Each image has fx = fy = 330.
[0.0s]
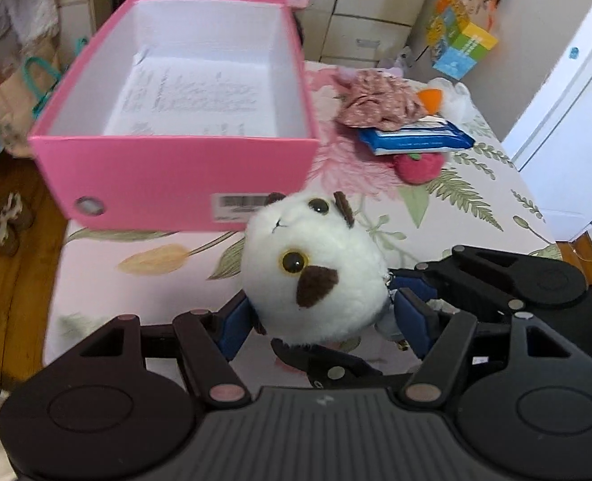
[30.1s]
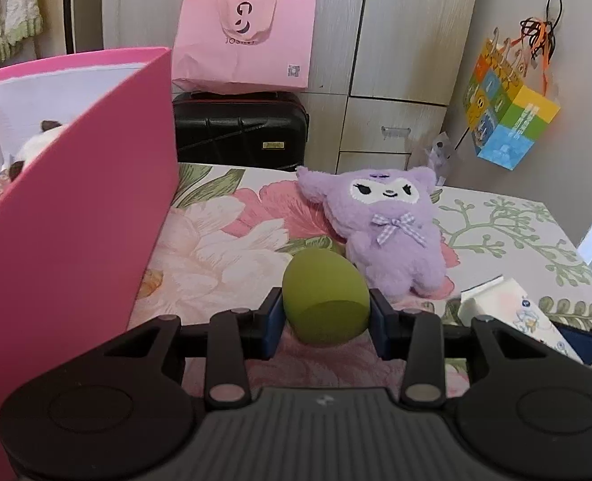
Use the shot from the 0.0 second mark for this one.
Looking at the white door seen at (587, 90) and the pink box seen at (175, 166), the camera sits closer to the pink box.
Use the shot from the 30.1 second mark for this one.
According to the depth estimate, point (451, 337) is 0.095 m from the camera.
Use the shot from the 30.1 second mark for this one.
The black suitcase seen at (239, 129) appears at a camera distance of 0.685 m.
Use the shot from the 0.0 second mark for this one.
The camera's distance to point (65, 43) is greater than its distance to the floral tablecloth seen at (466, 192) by 0.491 m.
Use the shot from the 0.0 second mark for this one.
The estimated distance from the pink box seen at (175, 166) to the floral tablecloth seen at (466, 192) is 0.337 m.
